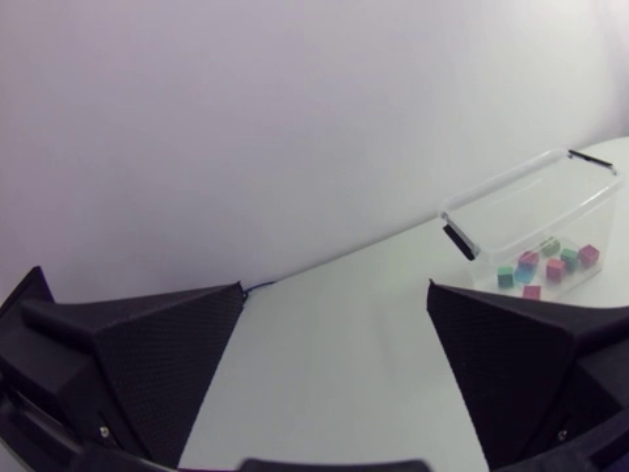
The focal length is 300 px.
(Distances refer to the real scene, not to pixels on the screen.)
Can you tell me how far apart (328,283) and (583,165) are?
621 mm

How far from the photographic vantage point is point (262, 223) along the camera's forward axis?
791 mm

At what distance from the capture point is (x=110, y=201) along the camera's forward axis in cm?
77.2

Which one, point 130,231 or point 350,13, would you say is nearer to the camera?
point 350,13

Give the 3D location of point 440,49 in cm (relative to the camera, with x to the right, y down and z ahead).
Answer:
(30.5, -45.4, 57.3)

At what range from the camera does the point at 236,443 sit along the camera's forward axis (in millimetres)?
414

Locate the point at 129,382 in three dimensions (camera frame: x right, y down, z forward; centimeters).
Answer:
(-3.9, 3.1, 4.8)

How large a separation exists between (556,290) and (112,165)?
3.584ft

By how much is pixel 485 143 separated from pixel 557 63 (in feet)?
1.266

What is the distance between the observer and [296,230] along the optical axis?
797mm

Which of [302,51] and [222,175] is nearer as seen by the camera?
[302,51]

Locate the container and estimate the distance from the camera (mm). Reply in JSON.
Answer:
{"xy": [519, 210], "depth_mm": 436}

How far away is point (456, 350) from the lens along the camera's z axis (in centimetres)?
8.1

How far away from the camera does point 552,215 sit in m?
0.432

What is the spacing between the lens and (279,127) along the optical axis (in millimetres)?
678

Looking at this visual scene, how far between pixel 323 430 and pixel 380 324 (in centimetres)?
22.9

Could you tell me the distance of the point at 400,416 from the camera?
352mm

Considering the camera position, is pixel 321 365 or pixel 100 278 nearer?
pixel 321 365
